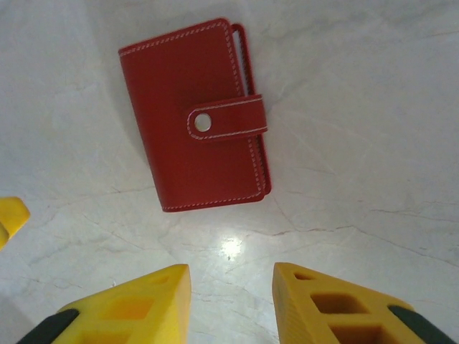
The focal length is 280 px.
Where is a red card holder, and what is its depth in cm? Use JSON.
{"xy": [185, 78], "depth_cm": 15.9}
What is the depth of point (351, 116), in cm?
16.1
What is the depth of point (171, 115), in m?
0.167
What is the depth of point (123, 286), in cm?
7.5
